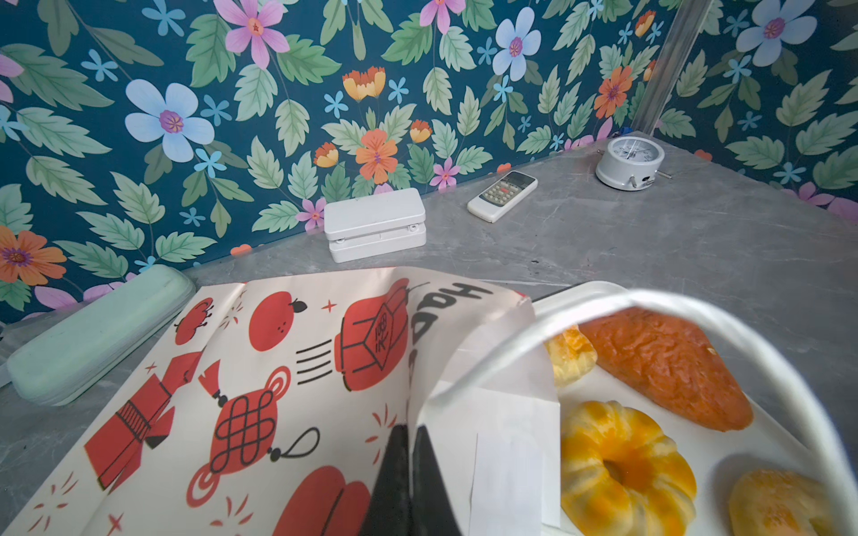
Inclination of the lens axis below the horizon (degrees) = 45°
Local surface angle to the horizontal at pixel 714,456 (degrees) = 1°
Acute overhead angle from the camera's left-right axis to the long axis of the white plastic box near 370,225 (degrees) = 14°
